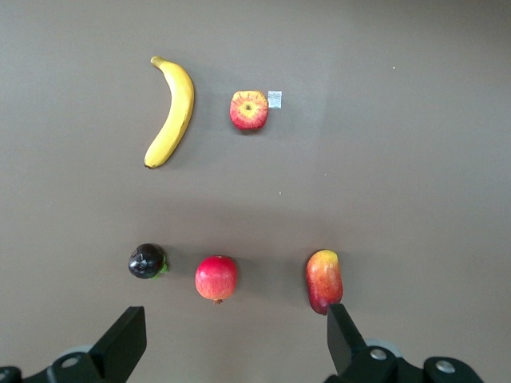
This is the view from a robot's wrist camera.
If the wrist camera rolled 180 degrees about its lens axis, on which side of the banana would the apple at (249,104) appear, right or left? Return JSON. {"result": "left"}
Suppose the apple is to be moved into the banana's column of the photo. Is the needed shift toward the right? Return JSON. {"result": "no"}
